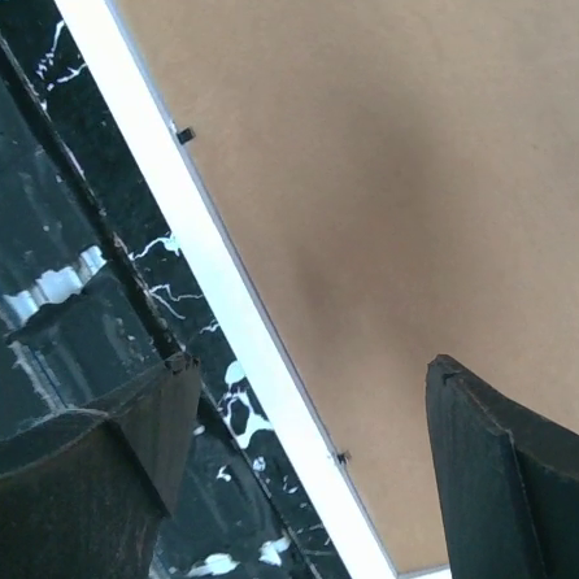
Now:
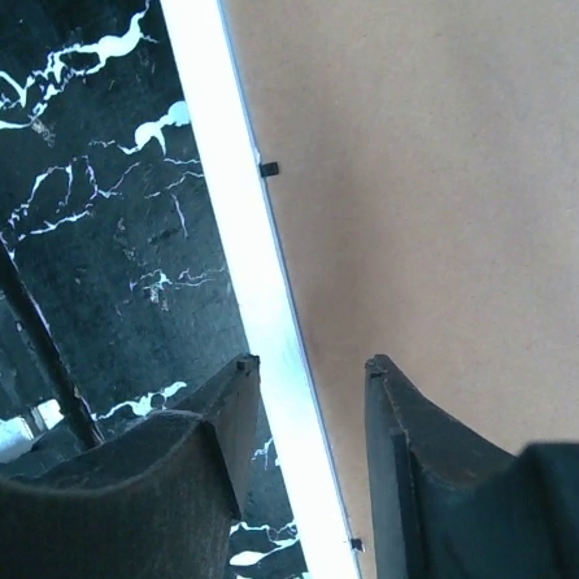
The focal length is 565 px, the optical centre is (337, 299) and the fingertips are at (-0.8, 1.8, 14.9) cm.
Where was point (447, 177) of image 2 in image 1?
out of view
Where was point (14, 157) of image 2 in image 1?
[35, 8]
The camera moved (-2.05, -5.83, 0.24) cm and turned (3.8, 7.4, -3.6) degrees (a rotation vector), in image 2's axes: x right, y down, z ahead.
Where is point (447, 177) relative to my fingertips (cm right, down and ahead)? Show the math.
Match in image 1: out of view, so can't triangulate
Estimated depth: about 18.6 cm
Right of the camera = (x - centre x) * depth / focal length = (447 - 337) * 18.6 / 565 = 3.6 cm
Down from the camera = (y - centre y) * depth / focal length = (177 - 299) * 18.6 / 565 = -4.0 cm
From the fingertips = (right, down, depth) - fingertips = (3.6, -4.0, 18.6) - (-0.8, 1.8, 14.9) = (4.4, -5.8, 3.7) cm
If I closed now, would that point be between the fingertips? no
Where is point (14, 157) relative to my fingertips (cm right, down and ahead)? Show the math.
Match in image 1: (35, 8)
Lens distortion: small
With the camera's turn undone = (35, 8) rotated by (-3.8, -7.4, 3.6) degrees = (-34, 12)
Shift in y = 12 - 157 = -145 px
Pixels from centre = 12 - 299 = -287 px
Depth = (focal length * move down - pixels from centre * move ahead) / shift = (565 * (-5.83) - (-287) * 0.24) / (-145) = (-3293.95 - (-68.88)) / (-145) = -3225.07 / (-145) = 22.2 cm
Right of the camera = (x - centre x) * depth / focal length = (14 - 337) * 22.2 / 565 = -12.7 cm
Down from the camera = (y - centre y) * depth / focal length = (157 - 299) * 22.2 / 565 = -5.6 cm
From the fingertips = (right, down, depth) - fingertips = (-12.7, -5.6, 22.2) - (-0.8, 1.8, 14.9) = (-11.9, -7.4, 7.3) cm
If I closed now, would that point be between the fingertips? no
